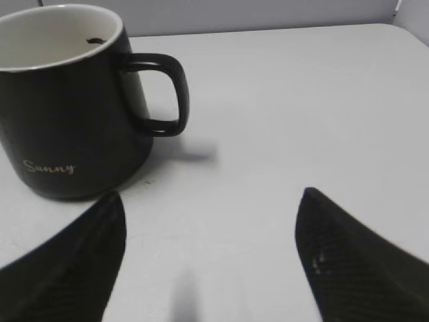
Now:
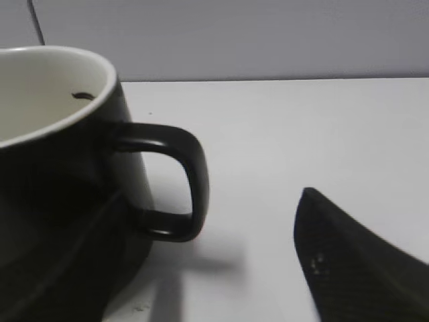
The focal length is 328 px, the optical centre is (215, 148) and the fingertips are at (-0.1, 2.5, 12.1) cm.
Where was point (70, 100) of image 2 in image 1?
[85, 44]
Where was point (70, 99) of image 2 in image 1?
[85, 44]
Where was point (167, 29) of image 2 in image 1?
out of view
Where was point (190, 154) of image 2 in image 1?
[175, 70]
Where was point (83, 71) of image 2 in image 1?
[95, 21]
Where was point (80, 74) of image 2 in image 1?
[93, 24]
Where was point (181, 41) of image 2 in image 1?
out of view
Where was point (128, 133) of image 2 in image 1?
[133, 58]
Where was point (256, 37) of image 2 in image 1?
out of view
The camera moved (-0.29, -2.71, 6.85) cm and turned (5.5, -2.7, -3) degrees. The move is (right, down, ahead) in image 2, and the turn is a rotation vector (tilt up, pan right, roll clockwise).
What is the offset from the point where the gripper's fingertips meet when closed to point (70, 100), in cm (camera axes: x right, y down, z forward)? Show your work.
In image 1: (85, 44)
Lens distortion: small
Corrected for the turn = (85, 44) rotated by (-5.5, 2.7, 3) degrees = (110, 73)
Shift in x = 110 - 70 = 40 px
Pixels from centre = 110 - 215 = -105 px
Depth = (focal length * move right - pixels from centre * move ahead) / shift = (328 * (-0.29) - (-105) * 6.85) / 40 = (-95.12 - (-719.25)) / 40 = 624.13 / 40 = 15.6 cm
Right of the camera = (x - centre x) * depth / focal length = (70 - 215) * 15.6 / 328 = -6.9 cm
Down from the camera = (y - centre y) * depth / focal length = (100 - 148) * 15.6 / 328 = -2.3 cm
From the fingertips = (right, down, depth) - fingertips = (-6.9, -2.3, 15.6) - (-0.1, 2.5, 12.1) = (-6.8, -4.8, 3.5) cm
Between the fingers? no
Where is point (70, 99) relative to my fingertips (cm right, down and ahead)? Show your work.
In image 1: (85, 44)
Lens distortion: small
Corrected for the turn = (85, 44) rotated by (-5.5, 2.7, 3) degrees = (110, 73)
Shift in x = 110 - 70 = 40 px
Pixels from centre = 110 - 215 = -105 px
Depth = (focal length * move right - pixels from centre * move ahead) / shift = (328 * (-0.29) - (-105) * 6.85) / 40 = (-95.12 - (-719.25)) / 40 = 624.13 / 40 = 15.6 cm
Right of the camera = (x - centre x) * depth / focal length = (70 - 215) * 15.6 / 328 = -6.9 cm
Down from the camera = (y - centre y) * depth / focal length = (99 - 148) * 15.6 / 328 = -2.3 cm
From the fingertips = (right, down, depth) - fingertips = (-6.9, -2.3, 15.6) - (-0.1, 2.5, 12.1) = (-6.8, -4.8, 3.5) cm
Between the fingers? no
